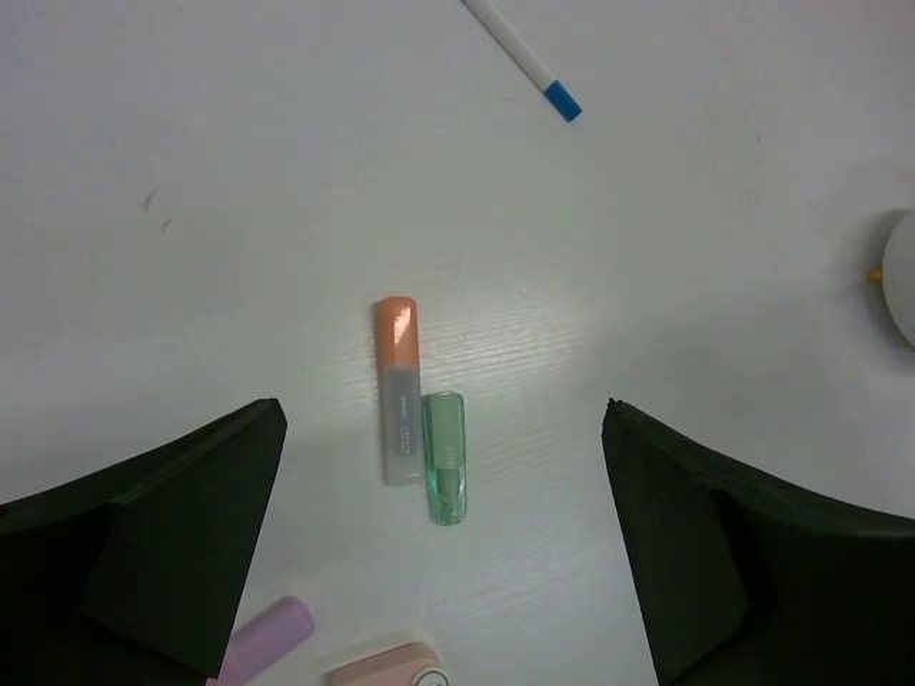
length (the orange highlighter at 395,313): 0.12 metres
the green highlighter at 443,408 end-to-end length: 0.08 metres
the green highlighter at 443,408 observed depth: 0.36 metres
